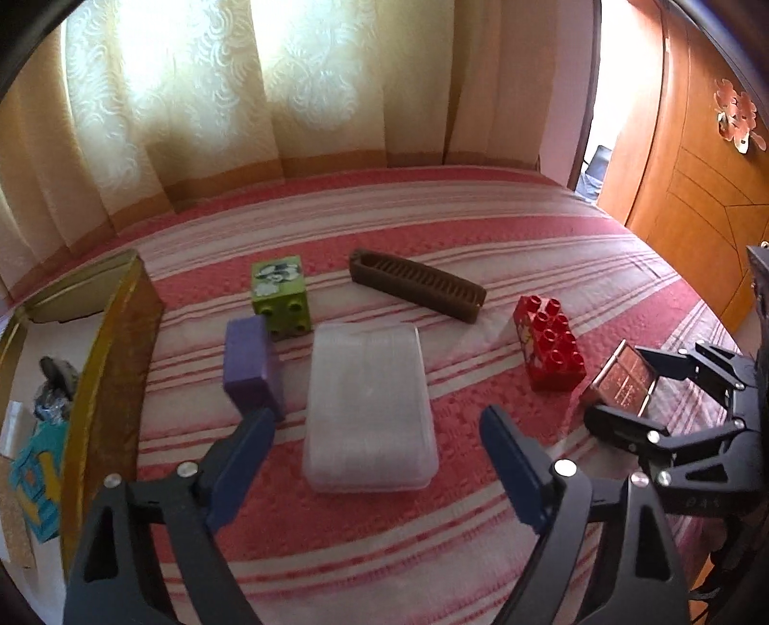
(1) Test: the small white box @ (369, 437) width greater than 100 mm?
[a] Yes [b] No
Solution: b
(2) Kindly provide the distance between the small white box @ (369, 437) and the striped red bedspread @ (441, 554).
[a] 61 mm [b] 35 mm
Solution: a
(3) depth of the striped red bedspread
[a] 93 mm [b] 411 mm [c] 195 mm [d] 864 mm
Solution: a
